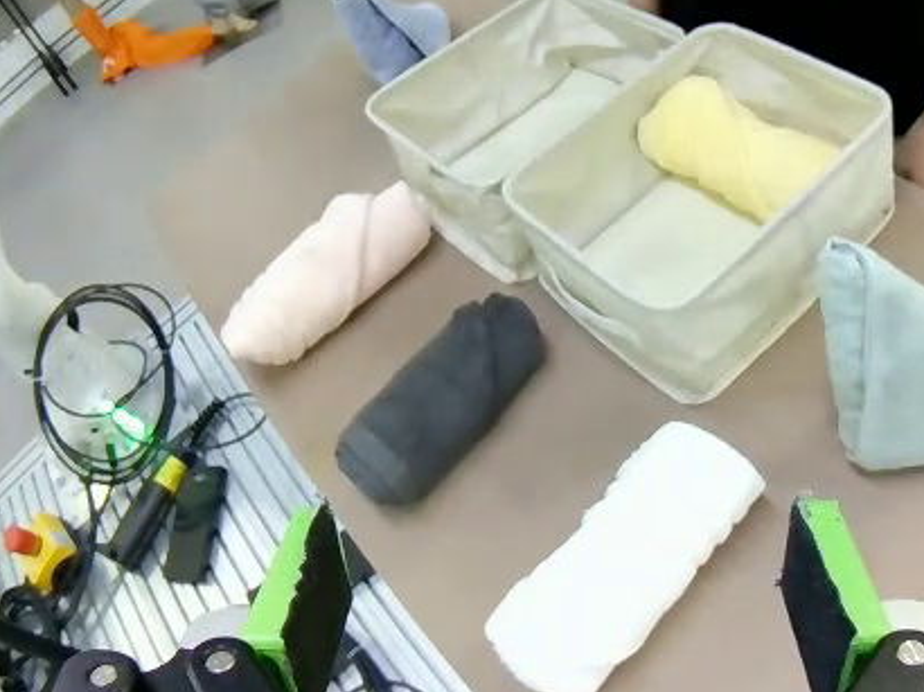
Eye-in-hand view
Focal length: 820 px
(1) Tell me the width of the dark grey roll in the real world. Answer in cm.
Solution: 8.6 cm
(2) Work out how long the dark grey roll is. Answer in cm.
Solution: 20.7 cm
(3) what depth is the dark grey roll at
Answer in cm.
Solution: 65.8 cm
